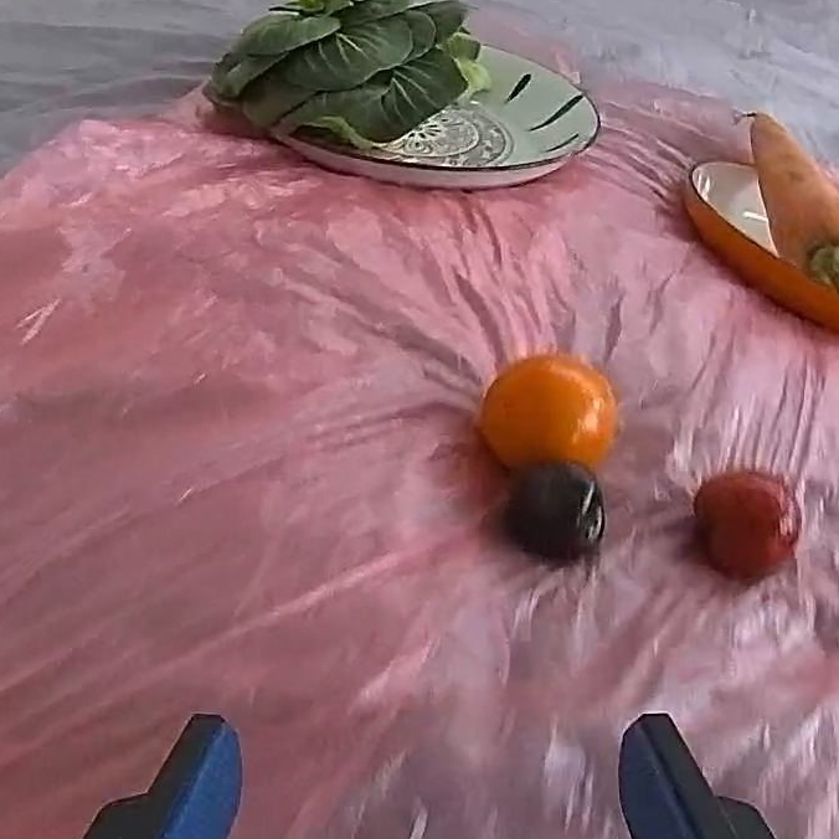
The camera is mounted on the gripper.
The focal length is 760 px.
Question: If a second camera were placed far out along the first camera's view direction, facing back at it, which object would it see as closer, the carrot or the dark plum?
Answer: The carrot

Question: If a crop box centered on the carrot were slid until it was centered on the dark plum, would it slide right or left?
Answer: Left

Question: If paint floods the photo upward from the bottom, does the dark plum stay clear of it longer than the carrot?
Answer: No

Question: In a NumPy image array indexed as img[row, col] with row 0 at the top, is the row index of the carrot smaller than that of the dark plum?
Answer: Yes

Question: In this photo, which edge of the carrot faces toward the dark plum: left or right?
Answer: Left

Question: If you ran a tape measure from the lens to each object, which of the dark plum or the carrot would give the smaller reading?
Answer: The dark plum

